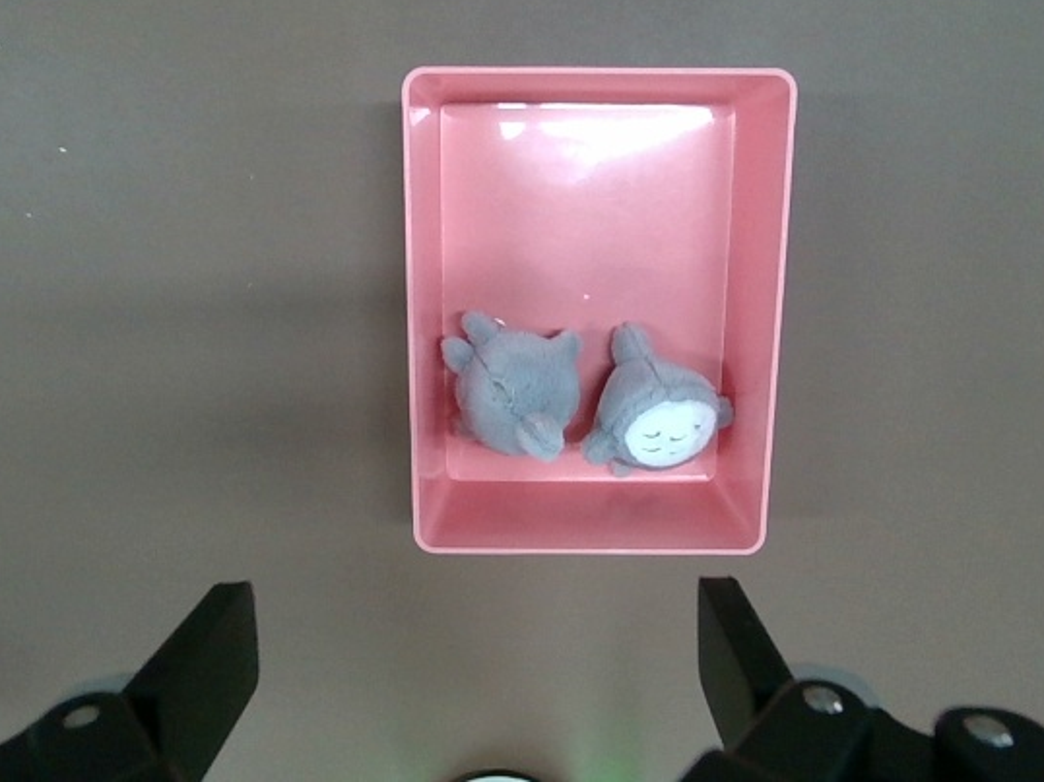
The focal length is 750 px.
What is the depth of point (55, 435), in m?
0.607
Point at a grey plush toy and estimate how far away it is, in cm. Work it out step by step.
Position in the image: (515, 375)
Endpoints: (458, 375), (576, 401)
Span in pixels = sqrt((576 - 458)^2 + (401 - 375)^2) = 121 px
True span ≈ 8.7 cm
Distance from the camera = focal length * true span / span in pixels = 750 * 8.7 / 121 = 53.9 cm
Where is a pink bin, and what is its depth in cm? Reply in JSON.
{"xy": [585, 200], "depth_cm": 56.7}
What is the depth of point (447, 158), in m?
0.562
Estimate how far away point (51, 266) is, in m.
0.579
